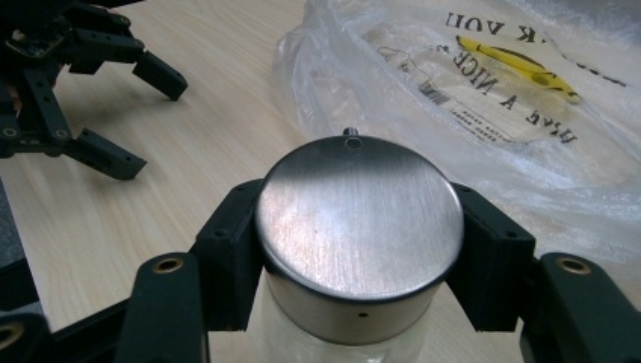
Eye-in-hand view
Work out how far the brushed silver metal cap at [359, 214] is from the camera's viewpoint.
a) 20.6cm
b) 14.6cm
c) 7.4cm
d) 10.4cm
c) 7.4cm
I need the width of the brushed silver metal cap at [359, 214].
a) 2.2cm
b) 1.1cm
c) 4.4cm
c) 4.4cm
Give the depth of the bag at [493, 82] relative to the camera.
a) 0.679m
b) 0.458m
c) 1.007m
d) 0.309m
d) 0.309m
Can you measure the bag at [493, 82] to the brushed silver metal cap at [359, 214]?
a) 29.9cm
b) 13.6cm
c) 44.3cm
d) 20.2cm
a) 29.9cm
